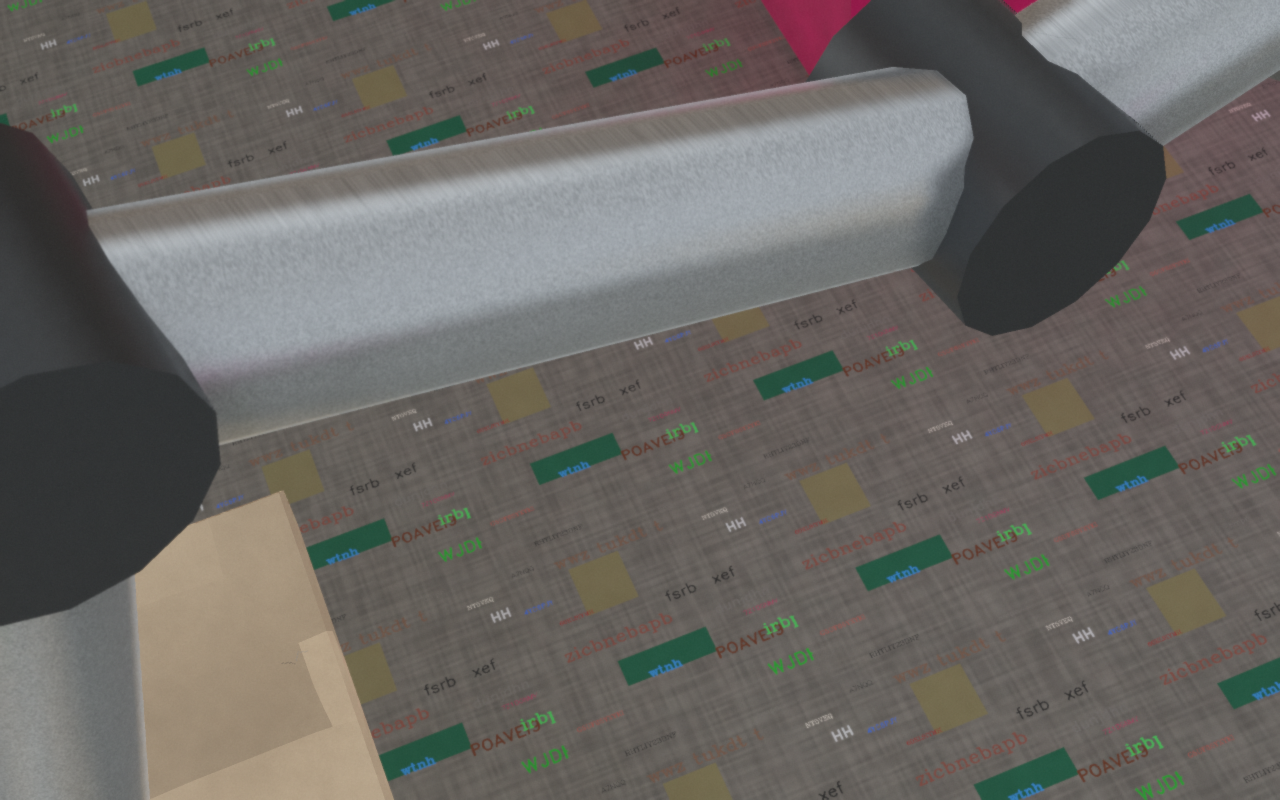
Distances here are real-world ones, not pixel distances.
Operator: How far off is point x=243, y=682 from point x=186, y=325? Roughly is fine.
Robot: Straight line: 46 cm.
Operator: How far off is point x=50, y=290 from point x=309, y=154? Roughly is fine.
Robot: Straight line: 163 cm.
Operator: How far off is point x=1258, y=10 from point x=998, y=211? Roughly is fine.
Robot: Straight line: 8 cm.
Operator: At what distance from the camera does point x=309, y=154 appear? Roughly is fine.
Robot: Close to 188 cm.
